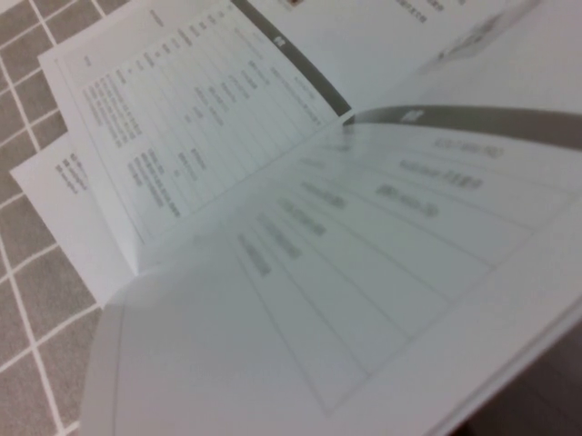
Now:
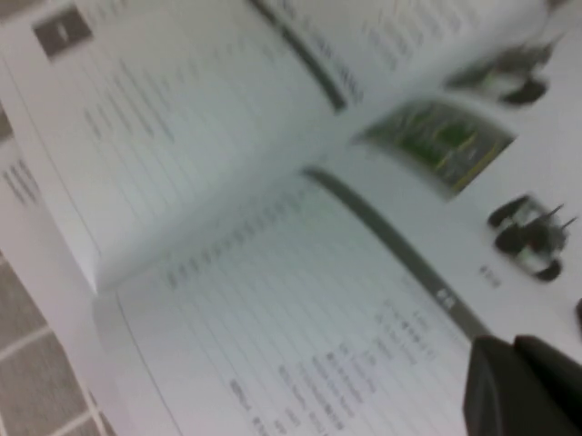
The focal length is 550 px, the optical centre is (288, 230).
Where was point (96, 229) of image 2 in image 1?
[137, 208]
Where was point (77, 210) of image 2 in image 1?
[120, 191]
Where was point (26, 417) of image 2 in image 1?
[77, 396]
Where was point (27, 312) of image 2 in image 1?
[78, 294]
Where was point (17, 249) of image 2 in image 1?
[69, 235]
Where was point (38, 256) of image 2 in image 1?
[87, 240]
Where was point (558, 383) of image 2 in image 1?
on the gripper
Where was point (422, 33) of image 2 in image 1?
out of view
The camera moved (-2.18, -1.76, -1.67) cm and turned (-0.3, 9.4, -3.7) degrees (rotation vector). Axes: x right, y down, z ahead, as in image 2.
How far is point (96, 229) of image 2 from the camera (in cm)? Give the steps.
In image 1: (137, 208)
Lens distortion: small
With the camera's turn undone = (137, 208) rotated by (0.3, -9.4, 3.7) degrees = (36, 190)
Shift in x = 36 − 96 = -60 px
Pixels from centre = 36 − 288 = -252 px
Depth = (focal length × move right − pixels from centre × move ahead) / shift = (550 × (-2.18) − (-252) × (-1.67)) / (-60) = (-1199 − 420.84) / (-60) = -1619.84 / (-60) = 27.0 cm
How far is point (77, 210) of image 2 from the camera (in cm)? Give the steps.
In image 1: (120, 191)
Lens distortion: small
With the camera's turn undone = (120, 191) rotated by (0.3, -9.4, 3.7) degrees = (18, 171)
Shift in x = 18 − 77 = -59 px
Pixels from centre = 18 − 288 = -270 px
Depth = (focal length × move right − pixels from centre × move ahead) / shift = (550 × (-2.18) − (-270) × (-1.67)) / (-59) = (-1199 − 450.9) / (-59) = -1649.9 / (-59) = 28.0 cm
